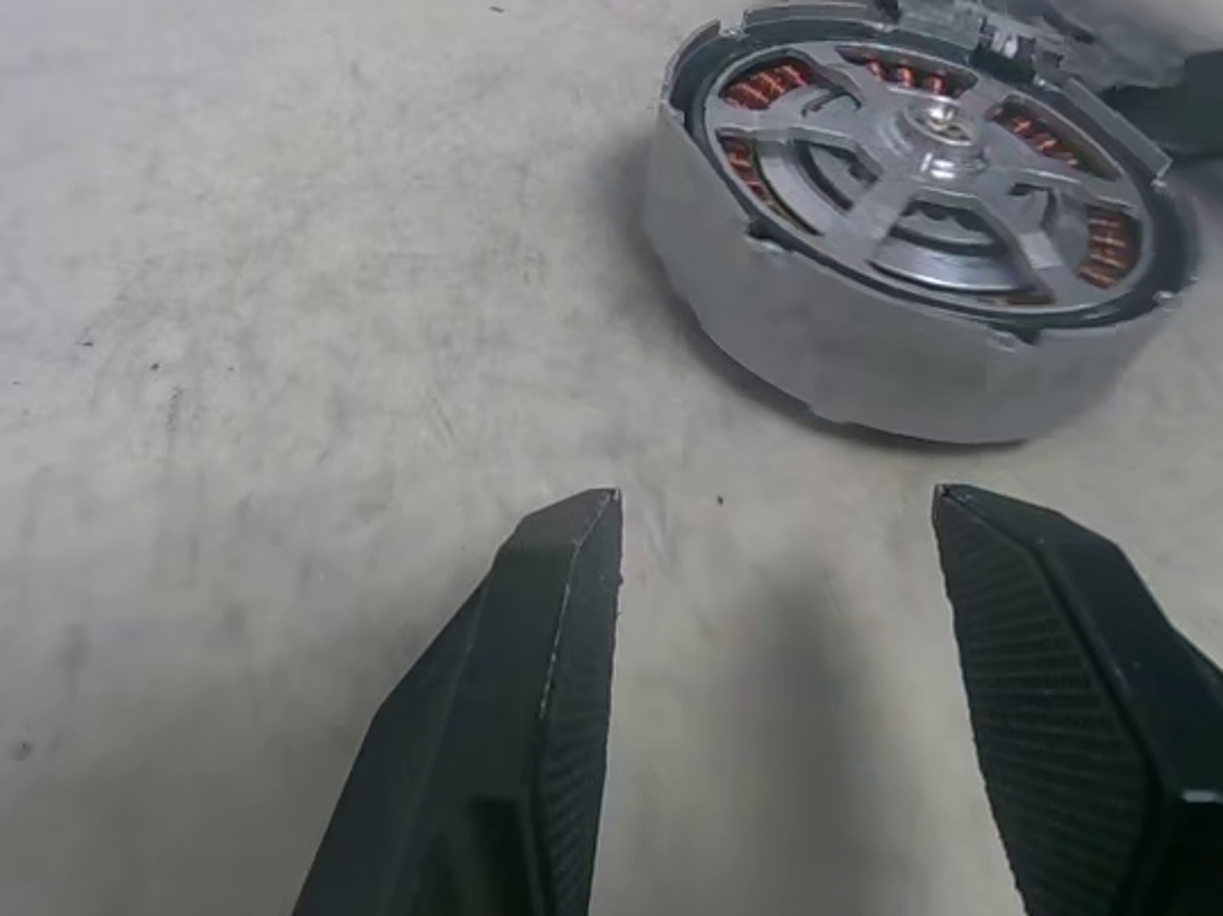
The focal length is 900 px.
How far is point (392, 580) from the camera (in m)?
0.112
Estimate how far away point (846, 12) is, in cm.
16.5
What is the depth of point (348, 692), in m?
0.102
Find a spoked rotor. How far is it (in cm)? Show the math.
Pixel: (930, 142)
Opposite edges: (705, 93), (1151, 263)
Apparent span = sqrt((1151 - 705)^2 + (263 - 93)^2) = 477 px
True span: about 7.5 cm
Distance = focal length * true span / apparent span = 900 * 7.5 / 477 = 14.2 cm
